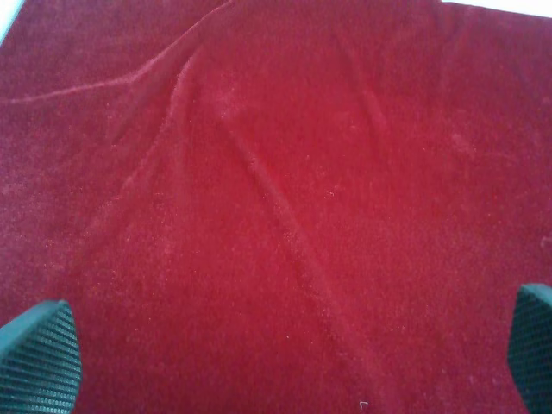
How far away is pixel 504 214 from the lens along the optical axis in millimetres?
455

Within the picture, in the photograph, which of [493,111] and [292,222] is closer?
[292,222]

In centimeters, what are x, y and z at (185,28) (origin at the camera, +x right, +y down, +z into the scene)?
(-9.4, -18.0, 53.2)

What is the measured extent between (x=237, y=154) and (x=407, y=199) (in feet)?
0.494

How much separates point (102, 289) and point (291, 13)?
356 millimetres

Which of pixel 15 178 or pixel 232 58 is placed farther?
pixel 232 58

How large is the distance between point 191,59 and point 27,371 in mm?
448

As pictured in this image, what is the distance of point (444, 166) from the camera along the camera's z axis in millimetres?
476

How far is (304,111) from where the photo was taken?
491 millimetres

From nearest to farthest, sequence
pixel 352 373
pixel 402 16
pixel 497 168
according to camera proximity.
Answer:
1. pixel 352 373
2. pixel 497 168
3. pixel 402 16

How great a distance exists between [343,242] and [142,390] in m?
0.183

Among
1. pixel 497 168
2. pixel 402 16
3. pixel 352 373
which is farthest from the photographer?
pixel 402 16

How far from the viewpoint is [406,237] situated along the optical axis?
430mm

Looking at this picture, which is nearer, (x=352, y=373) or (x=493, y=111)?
(x=352, y=373)

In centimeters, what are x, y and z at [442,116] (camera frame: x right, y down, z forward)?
(15.7, -8.8, 51.0)

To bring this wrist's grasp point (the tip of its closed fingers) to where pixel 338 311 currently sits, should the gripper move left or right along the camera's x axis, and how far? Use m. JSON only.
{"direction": "right", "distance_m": 0.040}

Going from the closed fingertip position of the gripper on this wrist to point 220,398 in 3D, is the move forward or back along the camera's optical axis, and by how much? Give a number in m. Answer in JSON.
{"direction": "forward", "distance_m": 0.223}

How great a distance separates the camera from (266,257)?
40.3 centimetres

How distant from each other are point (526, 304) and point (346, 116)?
396 mm

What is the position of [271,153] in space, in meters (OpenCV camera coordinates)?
(-0.007, -0.048, 0.459)

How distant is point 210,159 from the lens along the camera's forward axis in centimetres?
44.7

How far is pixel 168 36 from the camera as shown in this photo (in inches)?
20.59

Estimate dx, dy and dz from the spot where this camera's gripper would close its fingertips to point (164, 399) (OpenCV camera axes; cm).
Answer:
(-7.7, 9.5, 21.8)

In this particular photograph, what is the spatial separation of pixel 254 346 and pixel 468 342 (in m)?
0.157

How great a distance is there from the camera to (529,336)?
112 mm

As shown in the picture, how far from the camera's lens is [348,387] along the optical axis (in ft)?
1.172

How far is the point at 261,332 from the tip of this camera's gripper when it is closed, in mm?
258
